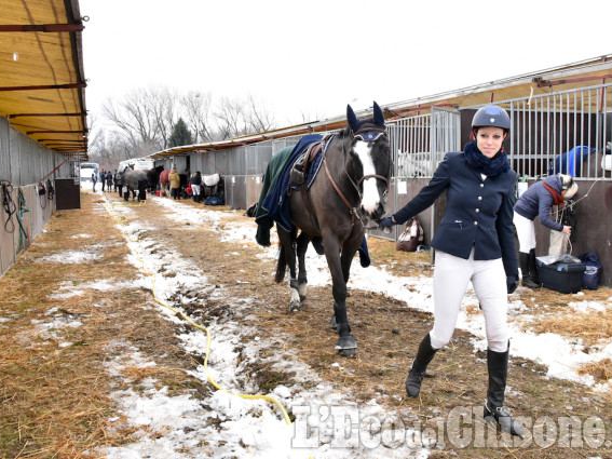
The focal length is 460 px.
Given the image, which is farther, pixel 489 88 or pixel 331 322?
pixel 489 88

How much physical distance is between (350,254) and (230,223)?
10836mm

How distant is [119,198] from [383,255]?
26.3m

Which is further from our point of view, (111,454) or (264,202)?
(264,202)

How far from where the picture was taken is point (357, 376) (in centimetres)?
365

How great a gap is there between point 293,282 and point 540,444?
3.36 meters

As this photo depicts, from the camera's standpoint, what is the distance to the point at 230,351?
4.40 m

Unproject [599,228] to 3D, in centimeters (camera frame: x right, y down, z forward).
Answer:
(397, -1, 623)

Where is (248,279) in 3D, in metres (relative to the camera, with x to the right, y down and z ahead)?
(-0.89, 0.77, 7.16)

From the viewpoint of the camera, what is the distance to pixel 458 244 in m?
2.87

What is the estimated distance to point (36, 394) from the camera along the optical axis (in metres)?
3.30

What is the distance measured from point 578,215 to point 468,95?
3724mm

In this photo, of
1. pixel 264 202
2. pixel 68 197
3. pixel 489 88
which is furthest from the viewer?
pixel 68 197

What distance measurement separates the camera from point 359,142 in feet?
12.6

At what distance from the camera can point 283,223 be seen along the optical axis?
16.8 feet

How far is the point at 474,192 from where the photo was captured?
9.56ft

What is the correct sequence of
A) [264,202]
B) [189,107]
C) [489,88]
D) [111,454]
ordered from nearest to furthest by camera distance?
[111,454] → [264,202] → [489,88] → [189,107]

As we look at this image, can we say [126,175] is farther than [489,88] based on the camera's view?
Yes

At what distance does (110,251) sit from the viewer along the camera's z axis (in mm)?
9832

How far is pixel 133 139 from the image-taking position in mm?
72315

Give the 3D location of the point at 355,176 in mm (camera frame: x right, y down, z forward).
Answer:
(442, -470, 4107)

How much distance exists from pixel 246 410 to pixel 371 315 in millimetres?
2423

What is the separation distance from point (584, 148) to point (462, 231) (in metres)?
4.83
